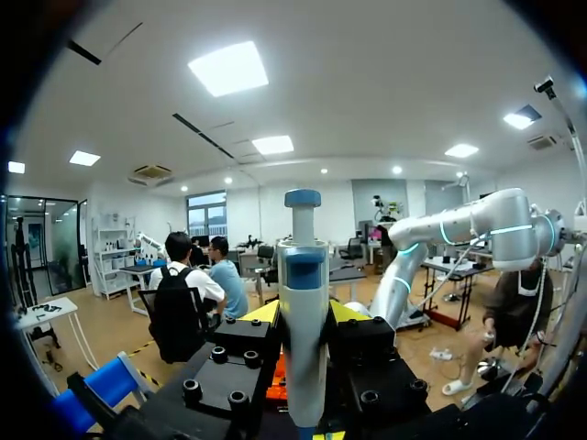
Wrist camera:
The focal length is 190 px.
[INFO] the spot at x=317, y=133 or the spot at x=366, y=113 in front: spot at x=366, y=113
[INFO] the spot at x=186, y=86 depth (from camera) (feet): 4
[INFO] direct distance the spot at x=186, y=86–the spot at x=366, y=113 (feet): 7
